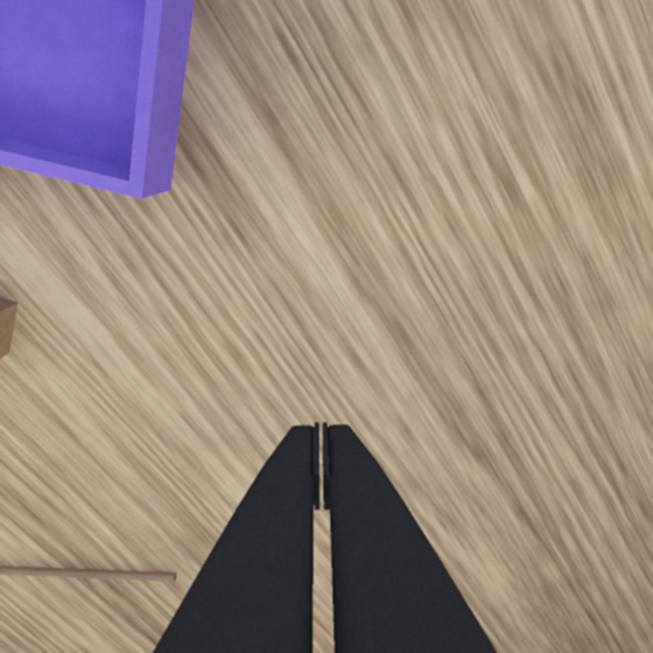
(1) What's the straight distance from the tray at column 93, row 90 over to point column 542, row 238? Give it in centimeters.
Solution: The distance separating the tray at column 93, row 90 and point column 542, row 238 is roughly 21.1 cm.
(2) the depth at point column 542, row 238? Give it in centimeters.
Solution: Looking through the camera, point column 542, row 238 is about 23.0 cm away.
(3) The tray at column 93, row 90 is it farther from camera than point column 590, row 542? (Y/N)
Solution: N
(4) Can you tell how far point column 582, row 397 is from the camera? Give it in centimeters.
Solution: From where the picture was taken, point column 582, row 397 is about 26.0 cm away.
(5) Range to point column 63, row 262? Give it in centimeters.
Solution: Relative to the camera, point column 63, row 262 sits at a depth of 23.4 cm.
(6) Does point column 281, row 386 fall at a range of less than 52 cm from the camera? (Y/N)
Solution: Y
